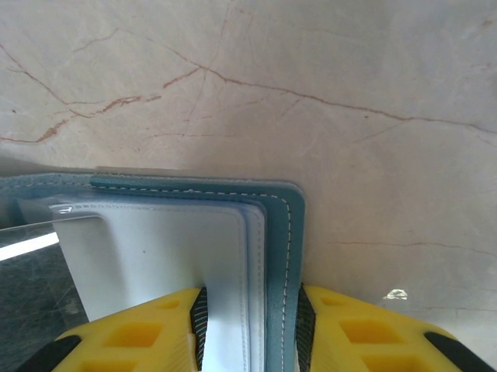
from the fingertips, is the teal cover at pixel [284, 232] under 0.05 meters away yes
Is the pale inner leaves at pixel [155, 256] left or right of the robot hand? left
